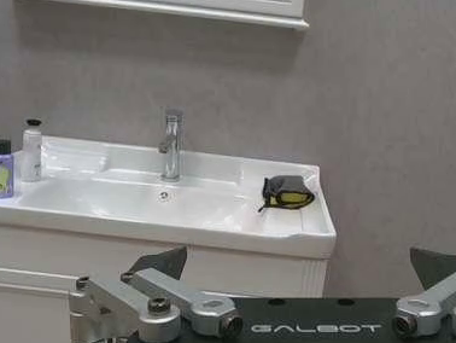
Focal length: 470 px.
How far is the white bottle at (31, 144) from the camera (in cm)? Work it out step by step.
Actual size ~ 15.1 cm
Endpoints: (30, 181), (32, 119)
Size in the image = sqrt((32 - 30)**2 + (181 - 119)**2) = 62 px
Distance = focal length * actual size / size in the image = 470 * 15.1 / 62 = 114.5 cm
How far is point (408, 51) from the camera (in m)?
1.267
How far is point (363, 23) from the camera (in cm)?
125.3
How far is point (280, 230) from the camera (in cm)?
98.0
